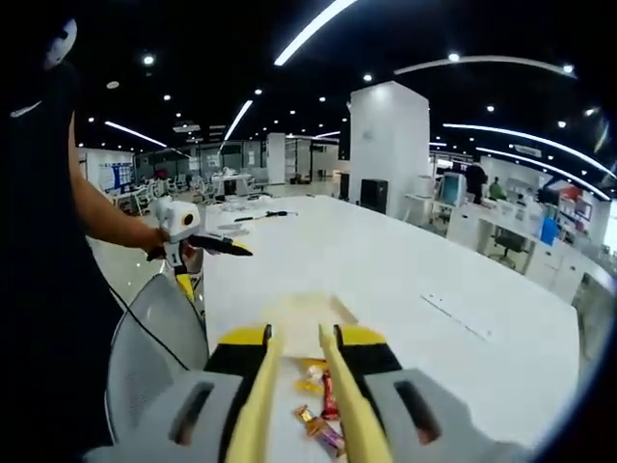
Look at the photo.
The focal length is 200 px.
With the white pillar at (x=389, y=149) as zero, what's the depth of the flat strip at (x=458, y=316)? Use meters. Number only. -2.22
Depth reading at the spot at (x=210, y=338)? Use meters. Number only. 0.38
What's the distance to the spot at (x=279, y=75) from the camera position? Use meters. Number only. 2.68
